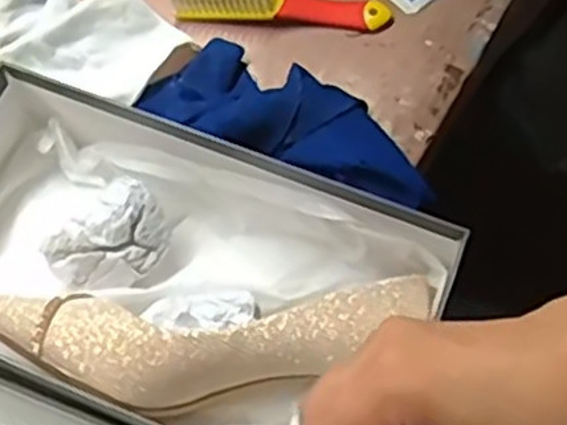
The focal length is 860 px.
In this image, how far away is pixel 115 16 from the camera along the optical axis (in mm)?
611

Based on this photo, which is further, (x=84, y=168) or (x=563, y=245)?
(x=563, y=245)

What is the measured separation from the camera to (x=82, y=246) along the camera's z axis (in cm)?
50.8

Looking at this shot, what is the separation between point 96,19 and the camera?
60.6cm

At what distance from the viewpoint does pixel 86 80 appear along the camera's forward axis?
60.5 centimetres

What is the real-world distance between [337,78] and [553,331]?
312 millimetres

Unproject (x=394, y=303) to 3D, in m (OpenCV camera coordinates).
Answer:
(0.061, 0.050, 0.477)

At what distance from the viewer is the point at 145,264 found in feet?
1.723

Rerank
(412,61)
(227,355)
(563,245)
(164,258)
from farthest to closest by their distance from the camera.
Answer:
(563,245)
(412,61)
(164,258)
(227,355)

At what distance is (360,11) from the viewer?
24.43 inches

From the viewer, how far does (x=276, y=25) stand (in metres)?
0.616

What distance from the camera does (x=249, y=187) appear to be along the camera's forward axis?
1.697ft

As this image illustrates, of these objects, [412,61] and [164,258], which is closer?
[164,258]

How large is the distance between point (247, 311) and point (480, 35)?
28.0 centimetres

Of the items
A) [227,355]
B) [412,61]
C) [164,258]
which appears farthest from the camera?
[412,61]

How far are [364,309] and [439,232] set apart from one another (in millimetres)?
59

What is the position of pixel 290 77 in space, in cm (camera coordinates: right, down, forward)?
(0.5, -9.3, 58.6)

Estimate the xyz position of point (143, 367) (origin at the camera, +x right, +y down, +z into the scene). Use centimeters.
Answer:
(-7.1, 7.9, 44.9)

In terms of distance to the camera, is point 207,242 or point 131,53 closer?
point 207,242

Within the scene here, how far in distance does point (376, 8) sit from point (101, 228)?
26.0 cm

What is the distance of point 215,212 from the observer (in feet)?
1.804

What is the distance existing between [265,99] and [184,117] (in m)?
0.056

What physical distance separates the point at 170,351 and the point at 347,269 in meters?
0.132
